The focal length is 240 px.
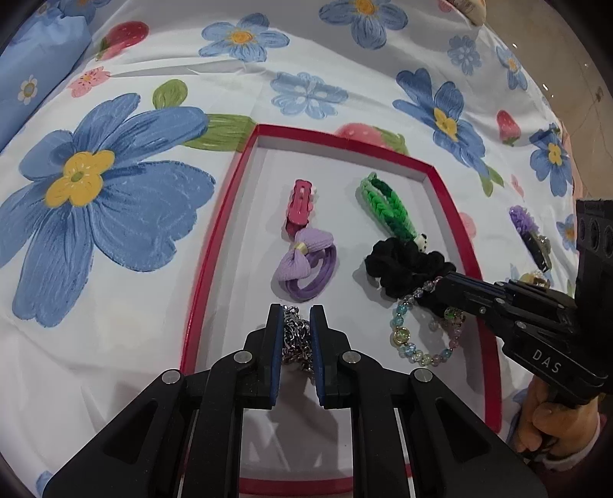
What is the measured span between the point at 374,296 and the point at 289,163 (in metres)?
0.146

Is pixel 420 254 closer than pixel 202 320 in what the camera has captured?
No

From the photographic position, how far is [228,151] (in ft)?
0.665

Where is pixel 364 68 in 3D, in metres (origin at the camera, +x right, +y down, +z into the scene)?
(0.127, -0.337, 0.325)

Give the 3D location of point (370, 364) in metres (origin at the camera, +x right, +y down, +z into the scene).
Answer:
(0.027, 0.040, 0.074)

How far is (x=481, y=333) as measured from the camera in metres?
0.141

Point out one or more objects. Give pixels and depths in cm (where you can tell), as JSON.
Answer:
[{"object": "glass bead bracelet", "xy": [417, 336]}, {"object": "red-rimmed white tray", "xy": [215, 245], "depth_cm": 14.1}, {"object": "pink hair clip", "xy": [301, 207], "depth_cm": 18.3}, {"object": "silver chain", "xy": [295, 336]}, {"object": "purple hair clip", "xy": [526, 230]}, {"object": "black scrunchie", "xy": [402, 267], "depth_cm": 15.3}]

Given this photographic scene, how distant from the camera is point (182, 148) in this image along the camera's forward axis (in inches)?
7.33

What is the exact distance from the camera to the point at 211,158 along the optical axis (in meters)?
0.191

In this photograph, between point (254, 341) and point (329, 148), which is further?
point (329, 148)

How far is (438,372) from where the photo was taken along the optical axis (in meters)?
0.136

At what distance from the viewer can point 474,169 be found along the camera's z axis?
33.9 centimetres

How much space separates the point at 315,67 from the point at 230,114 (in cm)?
18.8

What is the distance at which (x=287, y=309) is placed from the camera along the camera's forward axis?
145mm

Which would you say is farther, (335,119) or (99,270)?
(335,119)

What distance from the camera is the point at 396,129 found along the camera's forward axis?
288mm

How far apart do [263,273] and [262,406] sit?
9.8cm

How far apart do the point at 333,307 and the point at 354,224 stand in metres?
0.078
